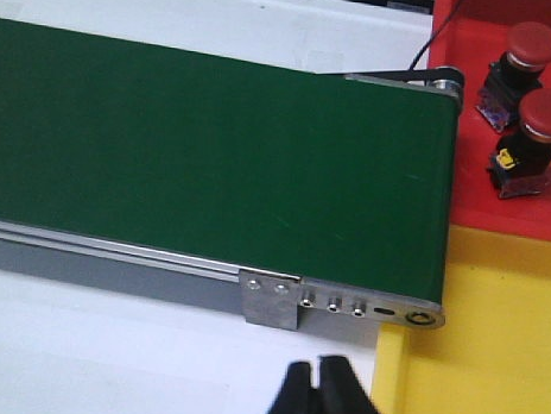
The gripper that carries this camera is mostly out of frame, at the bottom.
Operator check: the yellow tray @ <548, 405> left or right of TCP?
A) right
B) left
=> A)
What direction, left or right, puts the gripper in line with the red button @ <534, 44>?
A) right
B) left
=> A)
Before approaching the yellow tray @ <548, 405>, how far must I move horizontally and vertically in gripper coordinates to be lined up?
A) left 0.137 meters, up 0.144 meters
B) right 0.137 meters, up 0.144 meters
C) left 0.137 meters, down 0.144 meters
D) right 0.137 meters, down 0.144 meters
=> D)
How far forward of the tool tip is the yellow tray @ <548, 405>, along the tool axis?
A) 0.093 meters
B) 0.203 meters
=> B)
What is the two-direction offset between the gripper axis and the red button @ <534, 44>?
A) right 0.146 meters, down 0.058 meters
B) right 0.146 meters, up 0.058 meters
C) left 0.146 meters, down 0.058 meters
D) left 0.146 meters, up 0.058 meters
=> B)
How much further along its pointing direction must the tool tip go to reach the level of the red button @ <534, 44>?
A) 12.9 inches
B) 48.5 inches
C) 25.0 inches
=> A)
